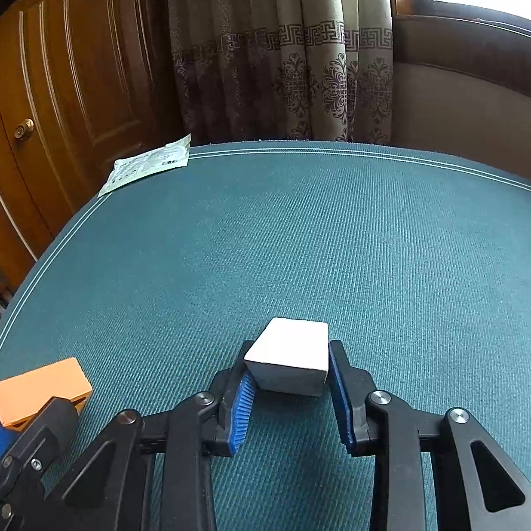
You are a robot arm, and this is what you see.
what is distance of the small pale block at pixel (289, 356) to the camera approx. 0.099 m
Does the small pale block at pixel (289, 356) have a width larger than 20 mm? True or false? true
